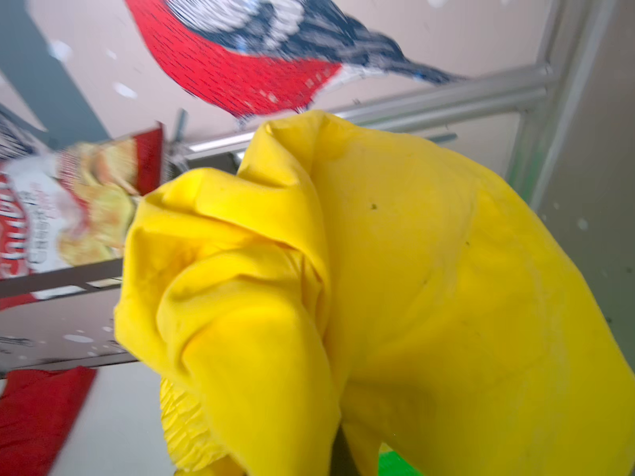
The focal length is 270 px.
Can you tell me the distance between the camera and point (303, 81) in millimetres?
342

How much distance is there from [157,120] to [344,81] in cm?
26.2

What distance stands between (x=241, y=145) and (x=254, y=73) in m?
0.087

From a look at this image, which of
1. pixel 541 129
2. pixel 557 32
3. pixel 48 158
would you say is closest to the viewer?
pixel 48 158

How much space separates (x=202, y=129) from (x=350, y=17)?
231mm

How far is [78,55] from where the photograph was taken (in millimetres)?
311

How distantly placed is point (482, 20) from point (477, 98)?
0.254ft

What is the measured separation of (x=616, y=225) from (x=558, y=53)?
192 millimetres

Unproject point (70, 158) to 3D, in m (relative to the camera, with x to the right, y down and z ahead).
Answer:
(-0.278, -0.084, 0.282)

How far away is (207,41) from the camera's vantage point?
0.312 metres

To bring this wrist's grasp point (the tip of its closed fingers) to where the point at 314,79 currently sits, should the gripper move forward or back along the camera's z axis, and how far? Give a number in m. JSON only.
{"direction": "forward", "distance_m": 0.247}

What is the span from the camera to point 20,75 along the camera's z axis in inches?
12.48

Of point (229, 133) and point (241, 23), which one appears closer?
point (241, 23)

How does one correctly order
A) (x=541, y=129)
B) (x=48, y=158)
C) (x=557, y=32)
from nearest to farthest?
(x=48, y=158)
(x=557, y=32)
(x=541, y=129)

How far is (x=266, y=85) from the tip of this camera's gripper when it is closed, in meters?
0.348

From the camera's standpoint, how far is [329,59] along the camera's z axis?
329 millimetres

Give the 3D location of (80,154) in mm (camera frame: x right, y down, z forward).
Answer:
(-265, -87, 281)

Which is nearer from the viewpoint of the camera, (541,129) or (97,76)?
(97,76)

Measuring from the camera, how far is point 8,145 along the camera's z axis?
0.364m

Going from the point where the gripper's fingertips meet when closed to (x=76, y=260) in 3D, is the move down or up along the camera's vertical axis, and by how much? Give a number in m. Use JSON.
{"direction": "up", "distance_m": 0.024}

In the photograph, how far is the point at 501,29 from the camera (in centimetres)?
32.0

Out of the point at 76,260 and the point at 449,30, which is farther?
the point at 449,30

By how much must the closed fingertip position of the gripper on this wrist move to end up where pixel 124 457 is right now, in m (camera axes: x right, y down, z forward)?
(-0.346, 0.325, 0.376)

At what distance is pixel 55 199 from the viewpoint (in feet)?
0.971

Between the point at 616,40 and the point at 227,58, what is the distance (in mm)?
413

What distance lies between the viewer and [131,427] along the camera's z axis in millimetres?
506

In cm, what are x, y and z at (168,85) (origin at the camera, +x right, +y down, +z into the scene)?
(-19.6, -18.8, 33.6)
